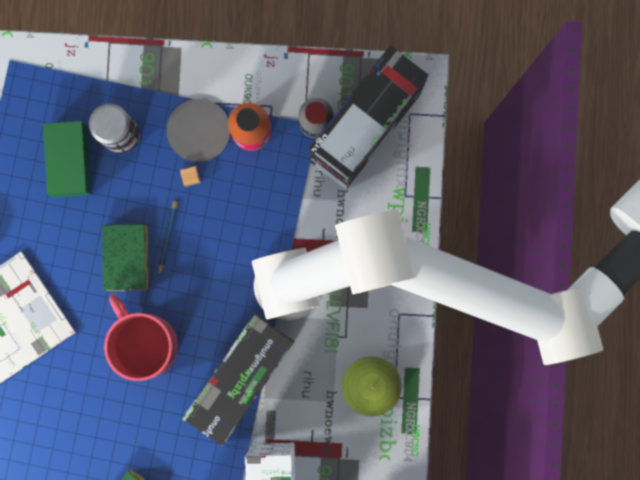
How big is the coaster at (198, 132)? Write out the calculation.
Real span ≈ 8.7 cm
Endpoints: (198, 99), (198, 161)
Apparent span = 161 - 99 = 62 px
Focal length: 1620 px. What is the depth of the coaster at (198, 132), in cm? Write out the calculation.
Distance from the camera = focal length * real span / apparent span = 1620 * 8.7 / 62 = 227.3 cm
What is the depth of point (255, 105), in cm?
216.6
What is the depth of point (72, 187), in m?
2.202
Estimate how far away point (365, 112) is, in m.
2.067
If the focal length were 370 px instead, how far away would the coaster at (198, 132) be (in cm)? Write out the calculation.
Distance from the camera = focal length * real span / apparent span = 370 * 8.7 / 62 = 51.9 cm
